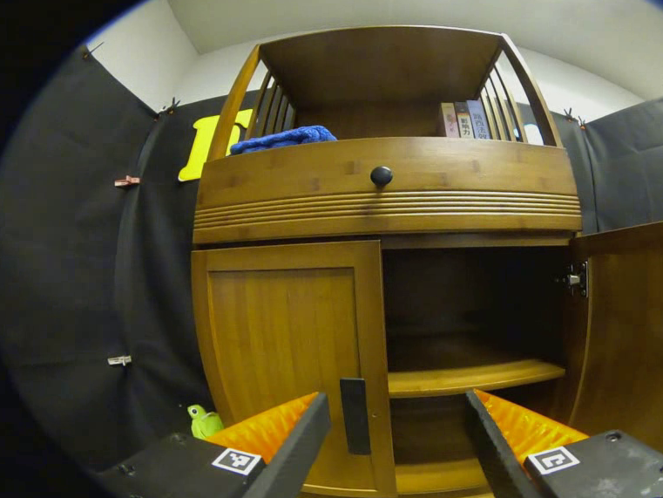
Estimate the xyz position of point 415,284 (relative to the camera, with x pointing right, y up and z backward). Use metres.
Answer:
(0.200, -0.098, -0.644)

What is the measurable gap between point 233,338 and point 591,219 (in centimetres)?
118.9

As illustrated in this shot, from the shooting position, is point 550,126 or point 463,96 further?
point 463,96

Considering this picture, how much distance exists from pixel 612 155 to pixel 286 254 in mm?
1303

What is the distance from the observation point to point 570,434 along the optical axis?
0.05 meters

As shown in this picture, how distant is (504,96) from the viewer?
0.50 metres

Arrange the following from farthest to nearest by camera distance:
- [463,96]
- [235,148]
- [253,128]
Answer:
[463,96] → [253,128] → [235,148]

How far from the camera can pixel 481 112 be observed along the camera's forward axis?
543 millimetres

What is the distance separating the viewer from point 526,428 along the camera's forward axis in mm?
70

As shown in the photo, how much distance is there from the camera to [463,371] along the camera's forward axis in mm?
320

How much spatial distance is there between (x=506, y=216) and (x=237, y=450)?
354 mm

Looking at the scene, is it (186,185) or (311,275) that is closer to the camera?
(311,275)

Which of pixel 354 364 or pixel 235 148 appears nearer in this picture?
pixel 354 364

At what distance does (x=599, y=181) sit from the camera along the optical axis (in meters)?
0.68

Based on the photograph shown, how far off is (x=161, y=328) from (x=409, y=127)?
3.545 feet

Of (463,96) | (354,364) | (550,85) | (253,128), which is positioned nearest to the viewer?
(354,364)

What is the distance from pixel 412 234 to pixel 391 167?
0.10 metres

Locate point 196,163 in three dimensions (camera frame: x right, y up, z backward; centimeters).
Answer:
(-49.2, 33.8, -86.6)

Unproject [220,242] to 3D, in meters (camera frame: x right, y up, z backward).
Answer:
(-0.151, 0.011, -0.359)

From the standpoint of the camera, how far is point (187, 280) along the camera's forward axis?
32.60 inches

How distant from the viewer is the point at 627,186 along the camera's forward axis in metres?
0.60

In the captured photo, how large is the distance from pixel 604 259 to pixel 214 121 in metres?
1.16

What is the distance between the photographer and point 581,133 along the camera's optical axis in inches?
28.27
